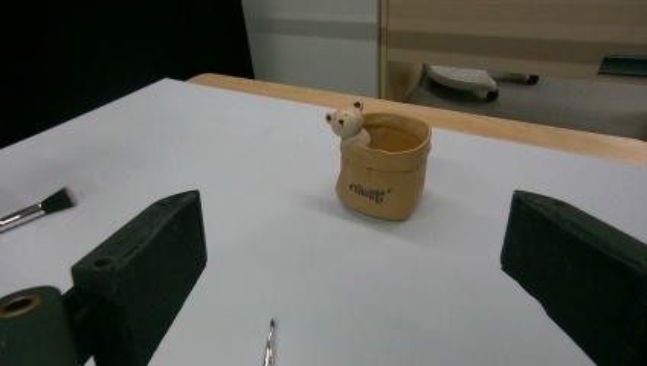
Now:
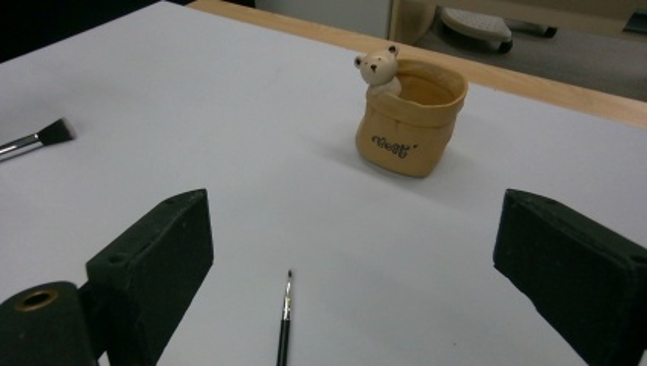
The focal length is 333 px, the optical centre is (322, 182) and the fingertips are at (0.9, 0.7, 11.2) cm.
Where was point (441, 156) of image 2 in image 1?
[419, 199]
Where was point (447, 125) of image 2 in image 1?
[417, 169]
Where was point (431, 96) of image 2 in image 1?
[401, 144]
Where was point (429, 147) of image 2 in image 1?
[403, 190]
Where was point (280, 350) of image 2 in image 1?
out of view
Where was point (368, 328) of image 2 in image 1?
out of view
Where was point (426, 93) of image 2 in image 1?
[399, 142]
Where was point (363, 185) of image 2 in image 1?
[347, 231]
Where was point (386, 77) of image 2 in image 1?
[354, 129]
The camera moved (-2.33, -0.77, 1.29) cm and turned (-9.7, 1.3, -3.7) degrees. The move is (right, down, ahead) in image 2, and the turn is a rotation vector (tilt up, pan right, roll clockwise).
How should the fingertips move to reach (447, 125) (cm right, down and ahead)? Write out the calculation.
Match in image 1: (417, 169)
Lens distortion: small
With the camera's turn undone = (417, 169) rotated by (9.7, -1.3, 3.7) degrees = (413, 118)
Shift in x = 413 - 447 = -34 px
Pixels from centre = 413 - 322 = 91 px
Depth = (focal length * move right - pixels from centre * move ahead) / shift = (333 * (-2.33) - 91 * 1.29) / (-34) = (-775.89 - 117.39) / (-34) = -893.28 / (-34) = 26.3 cm
Right of the camera = (x - centre x) * depth / focal length = (447 - 322) * 26.3 / 333 = 9.9 cm
Down from the camera = (y - centre y) * depth / focal length = (125 - 182) * 26.3 / 333 = -4.5 cm
Offset = (right, down, depth) - fingertips = (9.9, -4.5, 26.3) - (0.9, 0.7, 11.2) = (9.0, -5.2, 15.1) cm
Between the fingers? no
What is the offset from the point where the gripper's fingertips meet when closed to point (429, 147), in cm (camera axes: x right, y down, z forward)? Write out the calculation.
Match in image 1: (403, 190)
Lens distortion: small
With the camera's turn undone = (403, 190) rotated by (9.7, -1.3, 3.7) degrees = (397, 138)
Shift in x = 397 - 429 = -32 px
Pixels from centre = 397 - 322 = 75 px
Depth = (focal length * move right - pixels from centre * move ahead) / shift = (333 * (-2.33) - 75 * 1.29) / (-32) = (-775.89 - 96.75) / (-32) = -872.64 / (-32) = 27.3 cm
Right of the camera = (x - centre x) * depth / focal length = (429 - 322) * 27.3 / 333 = 8.8 cm
Down from the camera = (y - centre y) * depth / focal length = (147 - 182) * 27.3 / 333 = -2.9 cm
Offset = (right, down, depth) - fingertips = (8.8, -2.9, 27.3) - (0.9, 0.7, 11.2) = (7.9, -3.6, 16.1) cm
Between the fingers? no
